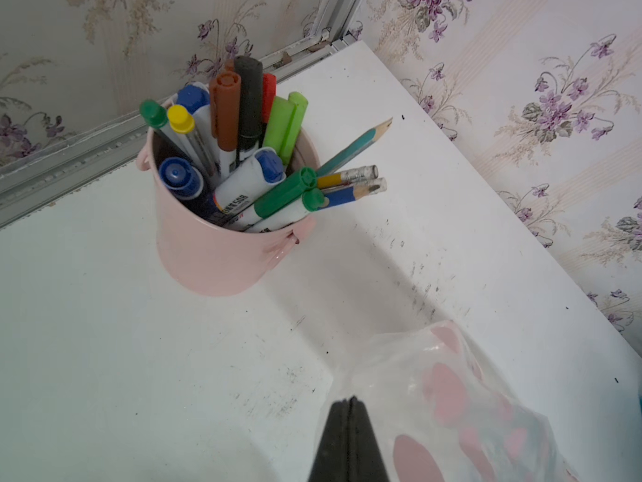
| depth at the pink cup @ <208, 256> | 193 millimetres. |
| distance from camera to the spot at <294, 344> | 268 millimetres. |
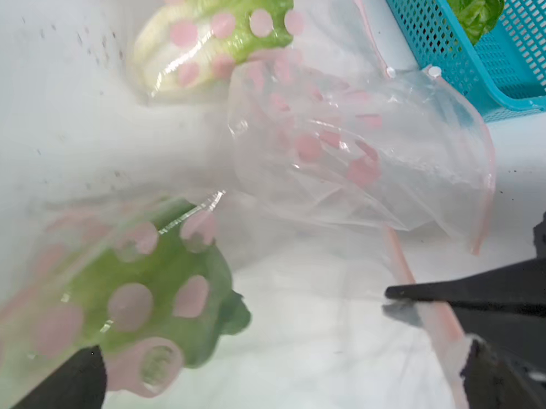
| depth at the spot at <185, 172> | 388 millimetres. |
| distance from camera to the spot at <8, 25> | 396 millimetres. |
